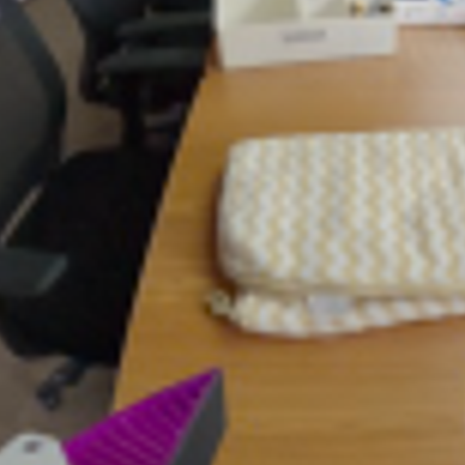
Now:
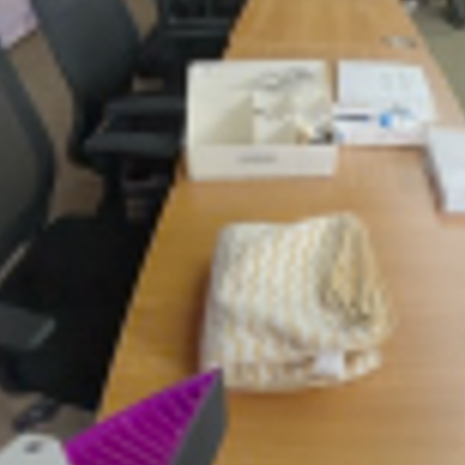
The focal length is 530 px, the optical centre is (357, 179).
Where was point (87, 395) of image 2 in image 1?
[115, 348]
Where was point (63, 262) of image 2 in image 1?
[80, 201]
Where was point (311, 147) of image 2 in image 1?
[366, 20]
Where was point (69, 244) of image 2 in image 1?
[86, 181]
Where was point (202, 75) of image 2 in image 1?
out of view
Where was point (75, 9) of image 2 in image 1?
out of view
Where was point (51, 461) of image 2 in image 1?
on the gripper
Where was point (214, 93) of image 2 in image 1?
out of view
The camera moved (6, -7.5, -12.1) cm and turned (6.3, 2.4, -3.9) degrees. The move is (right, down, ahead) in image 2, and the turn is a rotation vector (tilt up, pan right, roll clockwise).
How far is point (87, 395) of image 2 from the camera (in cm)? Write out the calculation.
In image 1: (115, 348)
Lens distortion: too large to triangulate
Depth by eye ≈ 76.2 cm
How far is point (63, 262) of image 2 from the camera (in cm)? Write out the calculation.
In image 1: (80, 201)
Lens distortion: too large to triangulate
Depth by eye ≈ 100.6 cm
